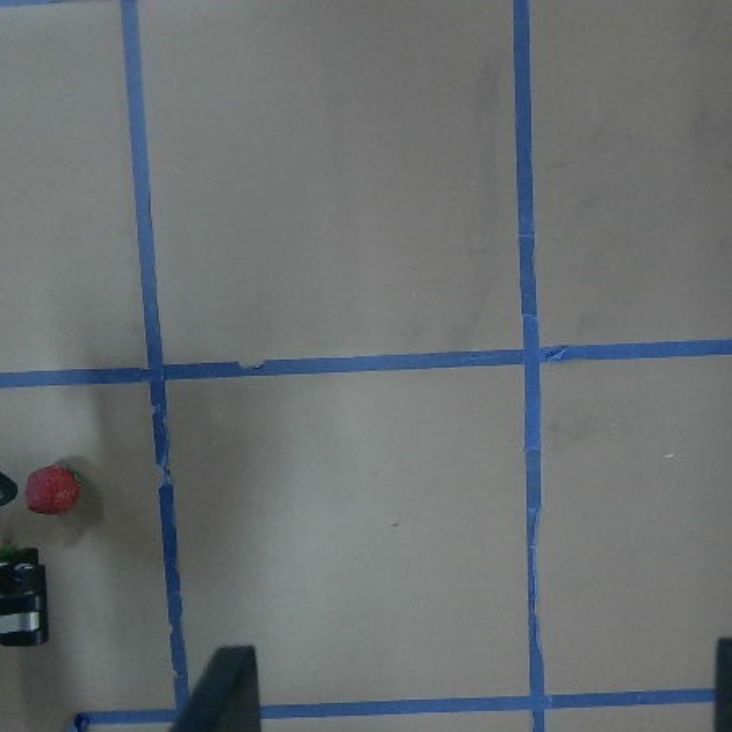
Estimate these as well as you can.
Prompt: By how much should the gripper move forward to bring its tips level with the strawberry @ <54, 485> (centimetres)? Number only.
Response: 30.2

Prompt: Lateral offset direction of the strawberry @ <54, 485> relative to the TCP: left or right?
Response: left

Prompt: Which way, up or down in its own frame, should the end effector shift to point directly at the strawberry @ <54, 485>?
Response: down

